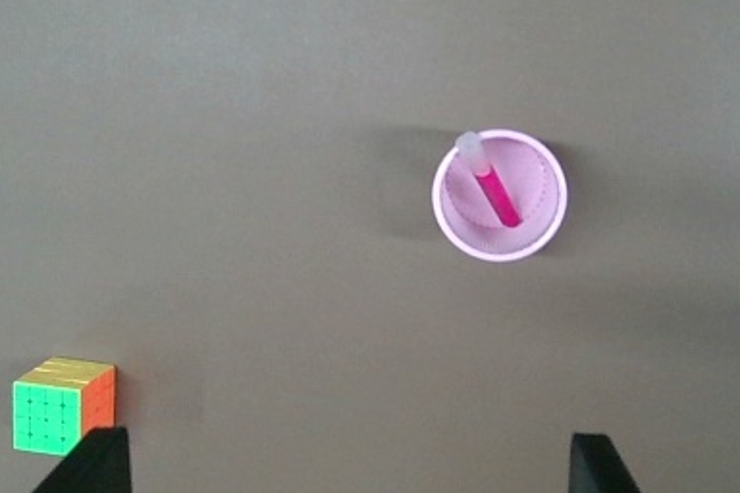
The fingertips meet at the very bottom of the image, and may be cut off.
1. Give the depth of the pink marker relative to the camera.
49.1 centimetres
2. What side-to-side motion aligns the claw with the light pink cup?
right by 7.9 centimetres
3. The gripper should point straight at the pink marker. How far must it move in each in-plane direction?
right by 5.8 centimetres, then up by 6.5 centimetres
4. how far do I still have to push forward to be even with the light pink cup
38.1 centimetres
